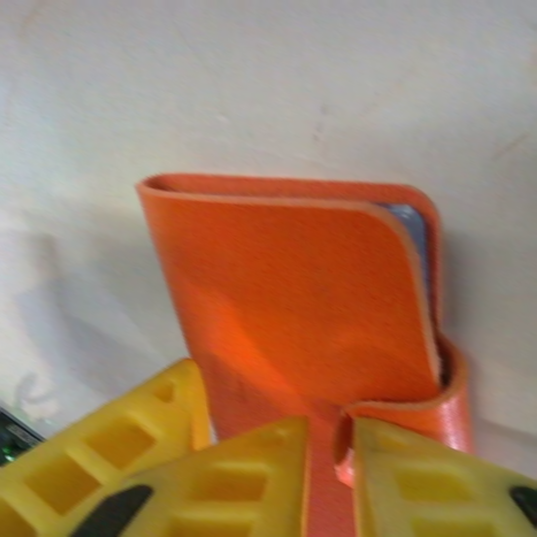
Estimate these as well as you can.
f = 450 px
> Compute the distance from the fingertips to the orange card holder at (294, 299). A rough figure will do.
3 cm
